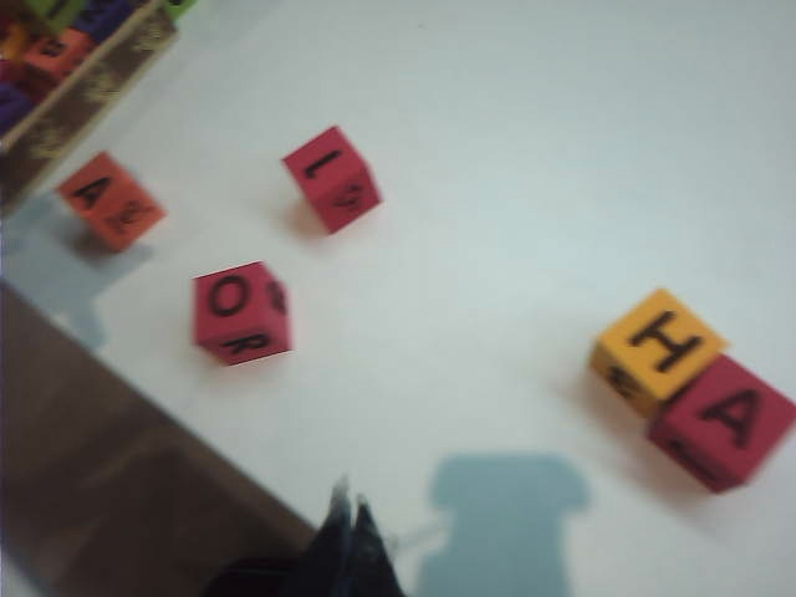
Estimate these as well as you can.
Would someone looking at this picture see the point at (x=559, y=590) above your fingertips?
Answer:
No
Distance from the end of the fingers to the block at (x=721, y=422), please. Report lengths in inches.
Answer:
About 10.6 inches
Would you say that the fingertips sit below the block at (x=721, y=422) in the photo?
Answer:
Yes
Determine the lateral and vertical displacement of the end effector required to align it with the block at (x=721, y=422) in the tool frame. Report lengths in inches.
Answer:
6.7 inches right and 5.1 inches down
